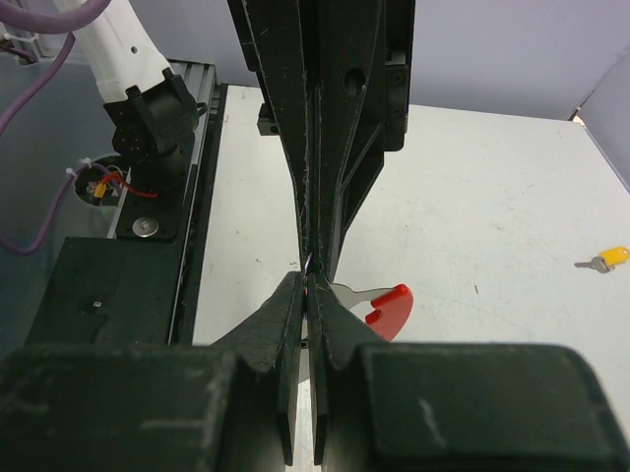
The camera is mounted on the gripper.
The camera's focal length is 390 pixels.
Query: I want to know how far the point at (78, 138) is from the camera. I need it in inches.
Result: 21.6
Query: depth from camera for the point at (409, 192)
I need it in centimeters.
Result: 58.8
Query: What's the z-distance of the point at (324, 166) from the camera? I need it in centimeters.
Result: 15.1
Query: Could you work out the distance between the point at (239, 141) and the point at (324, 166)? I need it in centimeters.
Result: 47.8
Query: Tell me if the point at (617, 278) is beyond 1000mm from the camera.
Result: No
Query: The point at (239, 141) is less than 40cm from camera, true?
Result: No
